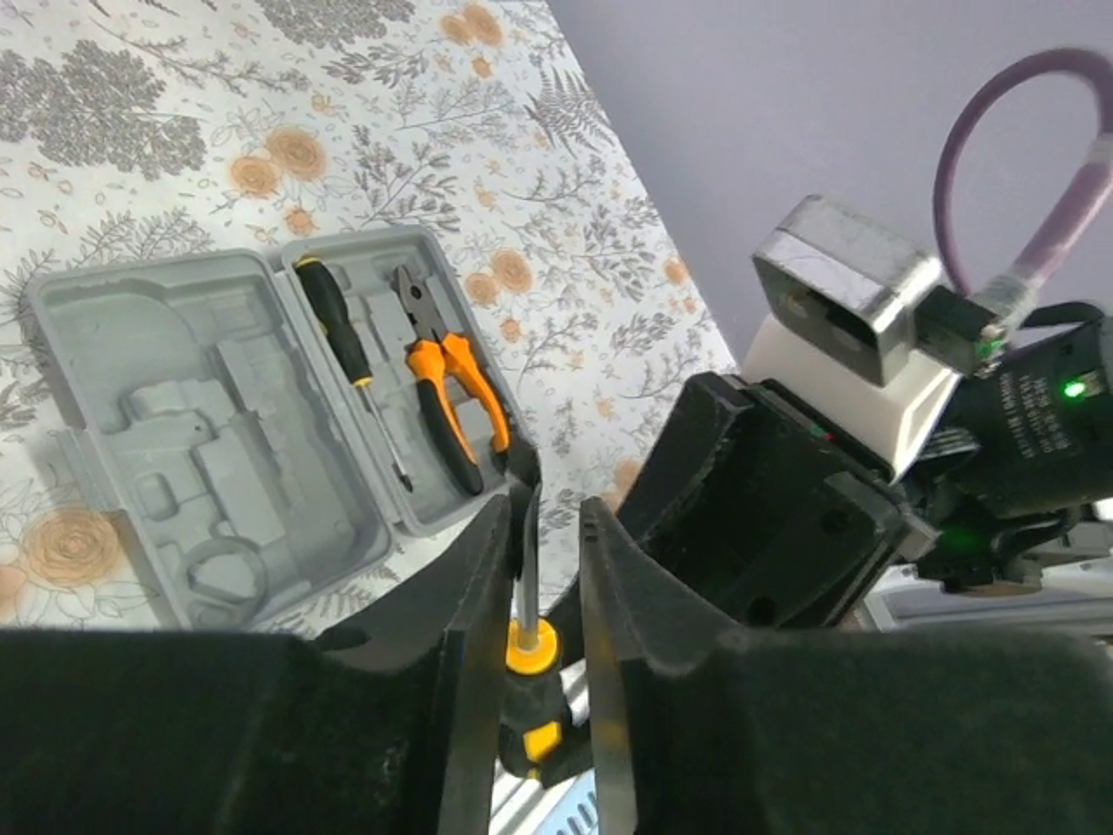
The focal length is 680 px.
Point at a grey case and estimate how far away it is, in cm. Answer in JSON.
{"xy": [221, 434], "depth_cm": 35.9}
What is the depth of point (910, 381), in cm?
18.4
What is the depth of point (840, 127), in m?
0.638
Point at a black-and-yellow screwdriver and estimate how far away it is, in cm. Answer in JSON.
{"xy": [319, 282], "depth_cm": 41.2}
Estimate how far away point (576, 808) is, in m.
0.445
